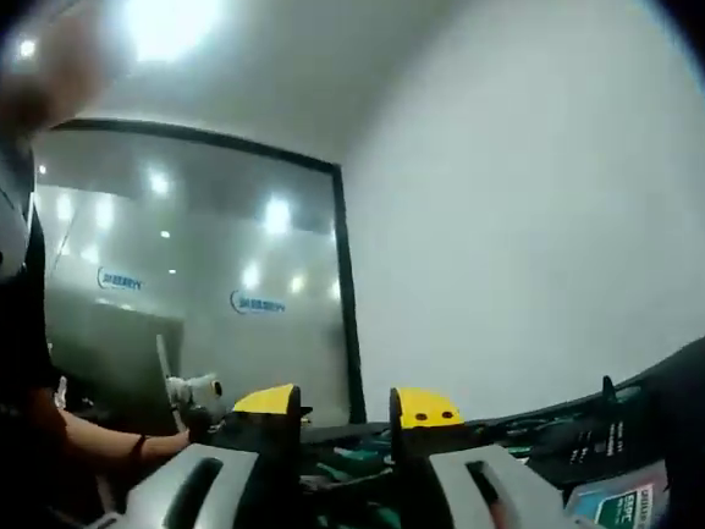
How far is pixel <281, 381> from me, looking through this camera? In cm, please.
About 95.1 centimetres

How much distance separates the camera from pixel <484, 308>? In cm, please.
About 64.2 centimetres

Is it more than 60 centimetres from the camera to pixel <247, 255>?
Yes

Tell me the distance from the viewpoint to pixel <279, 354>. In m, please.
About 0.998 metres

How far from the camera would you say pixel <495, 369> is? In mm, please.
About 568 millimetres

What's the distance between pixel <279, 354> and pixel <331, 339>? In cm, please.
About 26.2 centimetres

